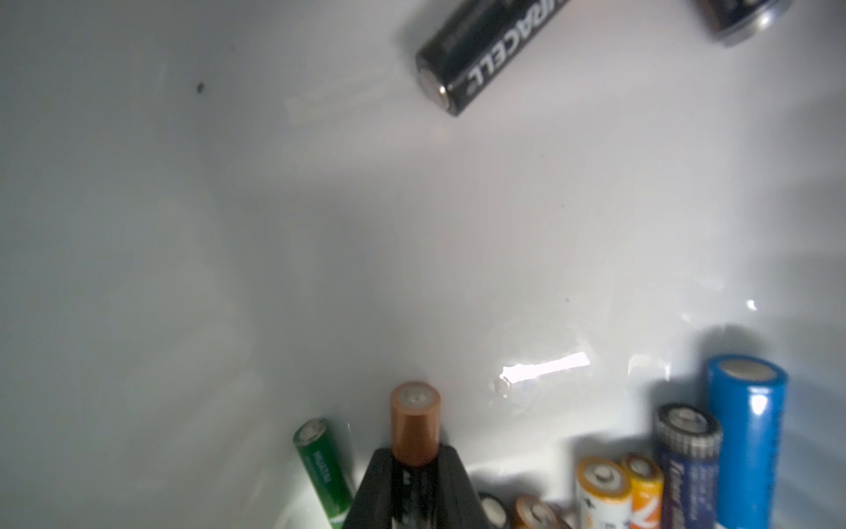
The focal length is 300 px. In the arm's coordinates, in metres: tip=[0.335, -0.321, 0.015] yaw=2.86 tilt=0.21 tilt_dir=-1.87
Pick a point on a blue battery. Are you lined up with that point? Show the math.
Blue battery: pixel (747, 382)
Where the gripper would land: (415, 446)
Offset right in the picture ≈ 0.085 m
Offset up in the picture ≈ 0.031 m
Picture right, in the arm's axes = (cos(yaw), sin(yaw)) = (cos(2.86), sin(2.86)) = (-0.961, 0.278)
Picture up, in the arm's axes = (-sin(yaw), cos(yaw)) = (-0.278, -0.961)
Move = offset right × picture right + offset up × picture up = 0.085 × (-0.961, 0.278) + 0.031 × (-0.278, -0.961) = (-0.090, -0.006) m
New position = tip + move = (0.335, -0.321) + (-0.090, -0.006) = (0.245, -0.327) m
Length of the move = √((-0.090)² + (-0.006)²) = 0.090 m
Lined up (within 0.02 m)? 0.090 ≥ 0.02, so no
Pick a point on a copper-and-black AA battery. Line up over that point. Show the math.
Copper-and-black AA battery: pixel (415, 399)
Where the gripper would land: (415, 446)
Offset right in the picture ≈ 0.000 m
Offset up in the picture ≈ 0.022 m
Picture right, in the arm's axes = (cos(yaw), sin(yaw)) = (cos(2.86), sin(2.86)) = (-0.961, 0.278)
Picture up, in the arm's axes = (-sin(yaw), cos(yaw)) = (-0.278, -0.961)
Move = offset right × picture right + offset up × picture up = 0.000 × (-0.961, 0.278) + 0.022 × (-0.278, -0.961) = (-0.006, -0.021) m
New position = tip + move = (0.335, -0.321) + (-0.006, -0.021) = (0.329, -0.342) m
Length of the move = √((-0.006)² + (-0.021)²) = 0.022 m
Lined up to begin with (within 0.02 m)? 0.022 ≥ 0.02, so no
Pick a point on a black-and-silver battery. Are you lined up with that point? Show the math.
Black-and-silver battery: pixel (489, 28)
Where the gripper would land: (415, 446)
Offset right in the picture ≈ 0.014 m
Offset up in the picture ≈ 0.102 m
Picture right, in the arm's axes = (cos(yaw), sin(yaw)) = (cos(2.86), sin(2.86)) = (-0.961, 0.278)
Picture up, in the arm's axes = (-sin(yaw), cos(yaw)) = (-0.278, -0.961)
Move = offset right × picture right + offset up × picture up = 0.014 × (-0.961, 0.278) + 0.102 × (-0.278, -0.961) = (-0.042, -0.094) m
New position = tip + move = (0.335, -0.321) + (-0.042, -0.094) = (0.293, -0.415) m
Length of the move = √((-0.042)² + (-0.094)²) = 0.103 m
Lined up (within 0.02 m)? 0.103 ≥ 0.02, so no
